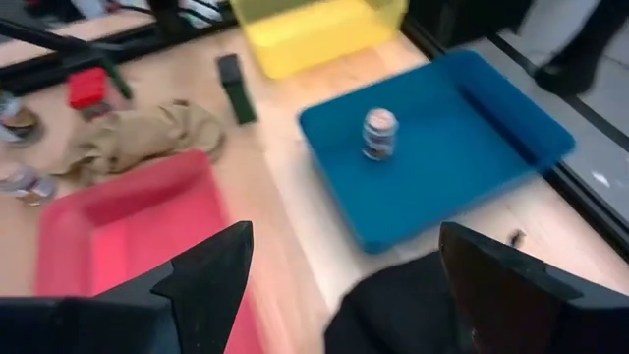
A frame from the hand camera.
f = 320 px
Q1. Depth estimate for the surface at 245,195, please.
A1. approx. 40.5 centimeters

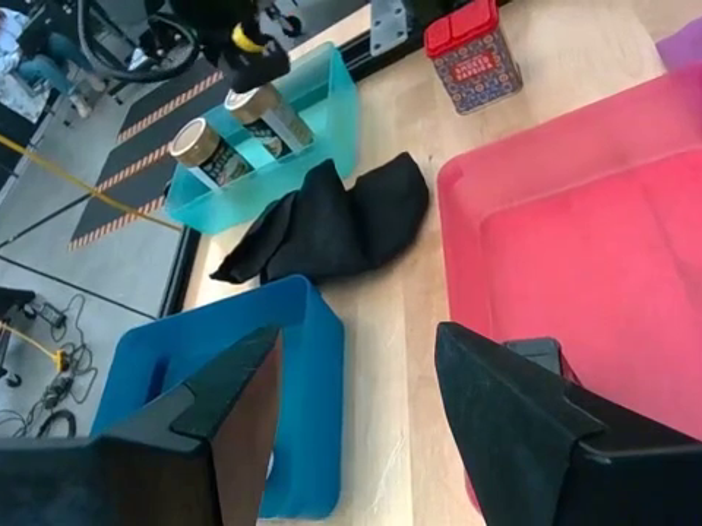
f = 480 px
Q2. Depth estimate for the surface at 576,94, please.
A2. approx. 42.9 centimeters

